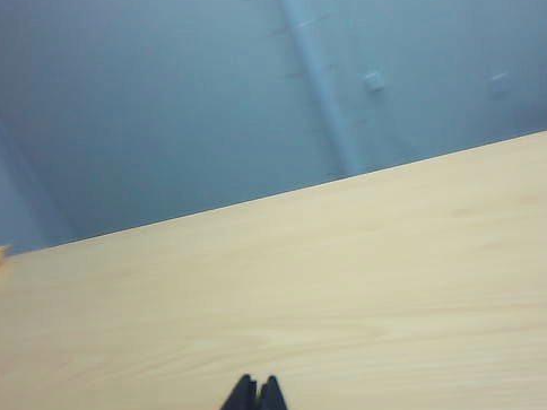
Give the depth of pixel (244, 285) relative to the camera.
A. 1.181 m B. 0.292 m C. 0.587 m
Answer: C
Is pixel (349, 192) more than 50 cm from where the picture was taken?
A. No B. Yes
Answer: B
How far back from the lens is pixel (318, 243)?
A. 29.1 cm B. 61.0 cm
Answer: B
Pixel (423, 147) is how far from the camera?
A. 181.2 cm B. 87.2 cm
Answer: A
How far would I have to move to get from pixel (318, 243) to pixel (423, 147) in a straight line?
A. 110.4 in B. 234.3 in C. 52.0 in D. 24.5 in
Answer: C
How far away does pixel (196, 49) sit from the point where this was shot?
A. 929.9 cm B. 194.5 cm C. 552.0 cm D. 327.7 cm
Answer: B
